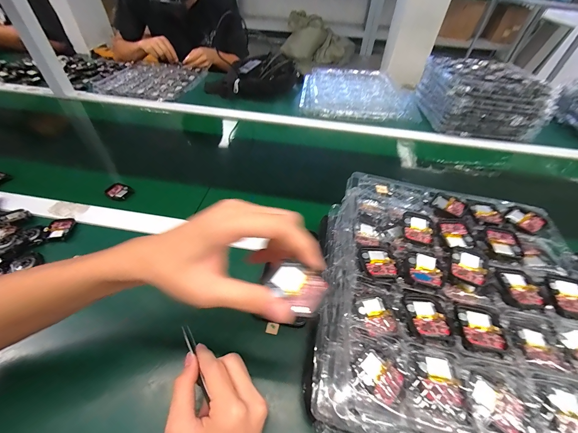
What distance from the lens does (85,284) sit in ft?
0.72

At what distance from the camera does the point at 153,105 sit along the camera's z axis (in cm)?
80.6

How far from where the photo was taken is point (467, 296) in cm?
27.4

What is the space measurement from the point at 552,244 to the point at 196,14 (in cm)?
134.2

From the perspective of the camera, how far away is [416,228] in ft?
1.06

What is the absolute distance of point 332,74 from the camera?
2.971 ft

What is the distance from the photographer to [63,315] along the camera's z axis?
245mm

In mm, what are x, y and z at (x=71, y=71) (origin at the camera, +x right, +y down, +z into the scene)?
(-793, -531, 957)

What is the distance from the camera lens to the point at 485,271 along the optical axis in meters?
0.28

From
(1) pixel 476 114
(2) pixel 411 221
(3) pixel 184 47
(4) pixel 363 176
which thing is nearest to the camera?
(2) pixel 411 221

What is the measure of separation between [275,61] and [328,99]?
212 mm

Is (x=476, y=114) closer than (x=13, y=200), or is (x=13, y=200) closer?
(x=13, y=200)

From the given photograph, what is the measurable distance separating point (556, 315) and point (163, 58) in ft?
4.20

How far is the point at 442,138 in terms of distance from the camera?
76.1cm

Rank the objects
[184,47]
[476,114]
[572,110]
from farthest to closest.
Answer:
[184,47], [572,110], [476,114]

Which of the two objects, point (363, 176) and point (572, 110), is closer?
point (363, 176)

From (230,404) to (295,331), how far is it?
0.480 feet

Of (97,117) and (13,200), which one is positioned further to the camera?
(97,117)

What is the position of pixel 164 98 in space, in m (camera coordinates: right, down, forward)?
(-0.384, -0.364, 0.807)

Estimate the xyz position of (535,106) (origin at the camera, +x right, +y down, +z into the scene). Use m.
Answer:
(0.632, -0.282, 0.672)

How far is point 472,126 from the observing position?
0.72 meters

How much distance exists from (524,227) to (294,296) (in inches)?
13.04

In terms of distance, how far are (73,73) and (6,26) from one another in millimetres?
470
